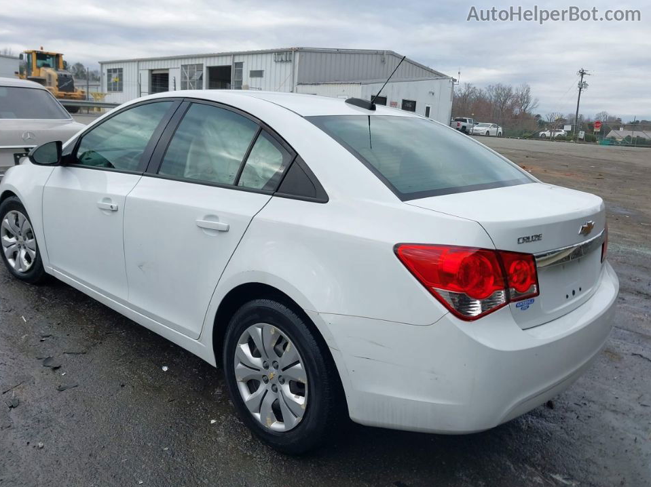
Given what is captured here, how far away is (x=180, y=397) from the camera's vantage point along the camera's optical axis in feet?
10.5

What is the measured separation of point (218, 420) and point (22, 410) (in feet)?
3.35

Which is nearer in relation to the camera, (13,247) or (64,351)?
(64,351)

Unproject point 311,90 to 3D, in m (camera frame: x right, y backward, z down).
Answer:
(-0.69, -29.13, -7.74)

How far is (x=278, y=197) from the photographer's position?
2.68m

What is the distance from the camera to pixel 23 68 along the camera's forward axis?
36.8 meters

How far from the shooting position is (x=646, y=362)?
3894 millimetres

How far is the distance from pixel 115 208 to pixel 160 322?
0.75 meters

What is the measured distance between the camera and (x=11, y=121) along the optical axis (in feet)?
21.8

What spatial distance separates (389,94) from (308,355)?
94.0 feet

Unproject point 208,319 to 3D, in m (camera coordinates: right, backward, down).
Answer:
(-0.59, -2.92, 0.39)

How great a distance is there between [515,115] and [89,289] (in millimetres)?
74409

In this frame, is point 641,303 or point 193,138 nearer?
point 193,138

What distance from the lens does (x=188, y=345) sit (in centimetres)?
311

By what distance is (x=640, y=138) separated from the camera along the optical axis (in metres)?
46.1

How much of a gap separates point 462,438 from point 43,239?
3.24 m

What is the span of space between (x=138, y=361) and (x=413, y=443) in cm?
176

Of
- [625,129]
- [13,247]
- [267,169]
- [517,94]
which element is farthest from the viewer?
[517,94]

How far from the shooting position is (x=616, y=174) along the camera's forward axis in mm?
16537

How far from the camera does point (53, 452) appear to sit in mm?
2669

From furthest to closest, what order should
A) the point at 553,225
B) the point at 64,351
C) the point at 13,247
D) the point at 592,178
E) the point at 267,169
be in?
the point at 592,178 → the point at 13,247 → the point at 64,351 → the point at 267,169 → the point at 553,225

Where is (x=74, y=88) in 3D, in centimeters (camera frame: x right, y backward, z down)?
(-1579, -3601, -975)

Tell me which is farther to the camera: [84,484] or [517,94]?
[517,94]
